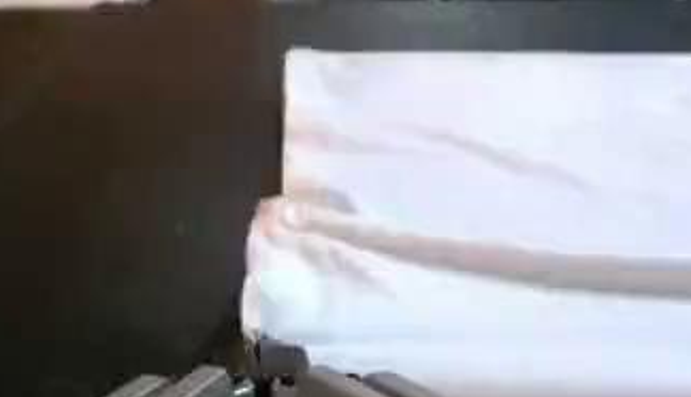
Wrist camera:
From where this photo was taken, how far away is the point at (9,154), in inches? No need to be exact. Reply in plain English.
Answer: 15 in.
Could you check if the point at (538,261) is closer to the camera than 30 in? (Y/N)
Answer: Y.
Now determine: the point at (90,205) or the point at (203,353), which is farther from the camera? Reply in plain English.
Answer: That's the point at (90,205).
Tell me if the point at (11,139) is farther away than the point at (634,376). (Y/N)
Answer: Y.
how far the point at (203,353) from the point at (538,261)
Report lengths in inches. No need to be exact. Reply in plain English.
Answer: Approximately 5 in.
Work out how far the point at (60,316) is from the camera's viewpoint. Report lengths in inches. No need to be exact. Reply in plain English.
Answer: I'd say 11 in.
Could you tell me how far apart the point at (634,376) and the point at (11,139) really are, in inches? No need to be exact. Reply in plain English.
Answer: It's about 14 in.
